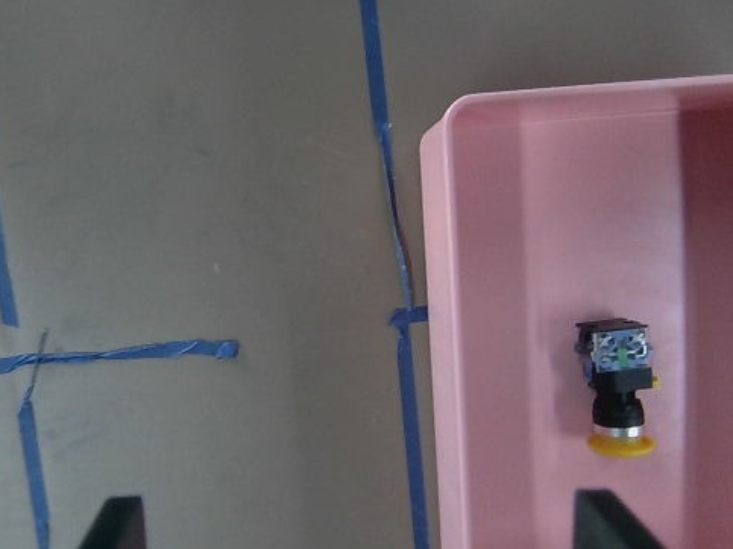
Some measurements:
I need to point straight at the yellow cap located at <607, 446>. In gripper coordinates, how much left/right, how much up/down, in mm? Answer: Aligning the claw with the yellow cap located at <607, 446> in gripper coordinates takes 166 mm right and 81 mm down.
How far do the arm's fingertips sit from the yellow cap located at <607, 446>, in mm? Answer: The fingertips are 310 mm from the yellow cap located at <607, 446>.
